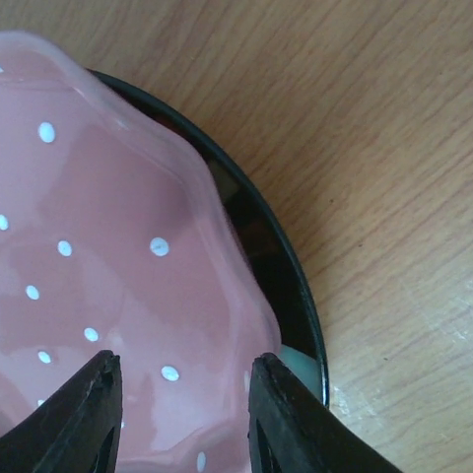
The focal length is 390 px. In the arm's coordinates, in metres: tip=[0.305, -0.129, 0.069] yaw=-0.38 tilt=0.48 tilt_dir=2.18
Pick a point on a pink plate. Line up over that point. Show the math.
Pink plate: at (44, 227)
Going straight down, the gripper lands at: (224, 318)
Gap right in the image: about -0.066 m
Gap up in the image: about 0.025 m
Image right, in the arm's axes = (cos(yaw), sin(yaw)) = (cos(-0.38), sin(-0.38)) = (0.929, -0.371)
Image up, in the arm's axes = (-sin(yaw), cos(yaw)) = (0.371, 0.929)
Move = gap right * image right + gap up * image up = -0.066 * (0.929, -0.371) + 0.025 * (0.371, 0.929) = (-0.052, 0.048) m
New position = tip + move = (0.305, -0.129) + (-0.052, 0.048) = (0.253, -0.081) m
Length of the move = sqrt((-0.052)^2 + 0.048^2) = 0.071 m
Lined up before moving (within 0.02 m)? 0.071 >= 0.02, so no
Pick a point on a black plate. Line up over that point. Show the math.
Black plate: at (262, 242)
Going straight down, the gripper lands at: (224, 318)
Gap right in the image: about 0.011 m
Gap up in the image: about 0.025 m
Image right, in the arm's axes = (cos(yaw), sin(yaw)) = (cos(-0.38), sin(-0.38)) = (0.929, -0.371)
Image up, in the arm's axes = (-sin(yaw), cos(yaw)) = (0.371, 0.929)
Move = gap right * image right + gap up * image up = 0.011 * (0.929, -0.371) + 0.025 * (0.371, 0.929) = (0.019, 0.019) m
New position = tip + move = (0.305, -0.129) + (0.019, 0.019) = (0.324, -0.110) m
Length of the move = sqrt(0.019^2 + 0.019^2) = 0.027 m
Lined up before moving (within 0.02 m)? 0.027 >= 0.02, so no
